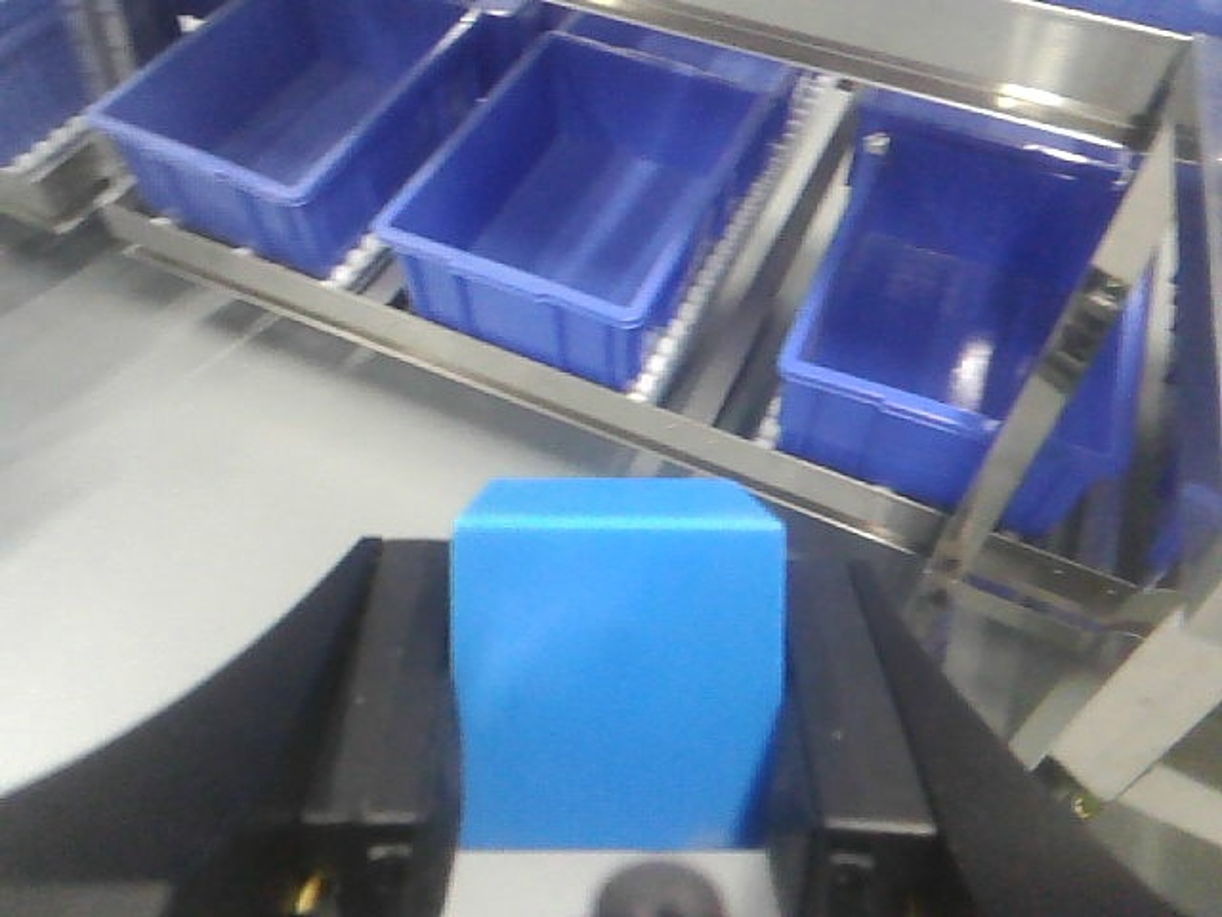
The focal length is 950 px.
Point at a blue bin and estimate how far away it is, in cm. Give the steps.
Location: (554, 234)
Edge pixels: (468, 124), (697, 262)
Apparent size = √((697 - 468)² + (262 - 124)²) = 267 px
Real size ≈ 35.0 cm
Depth = focal length · real size / apparent size = 950 · 35.0 / 267 = 124.5 cm
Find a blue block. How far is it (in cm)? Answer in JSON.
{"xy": [621, 602], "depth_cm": 10.6}
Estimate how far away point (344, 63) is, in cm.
158.1
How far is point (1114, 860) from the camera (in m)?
0.074
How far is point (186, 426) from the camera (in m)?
1.367
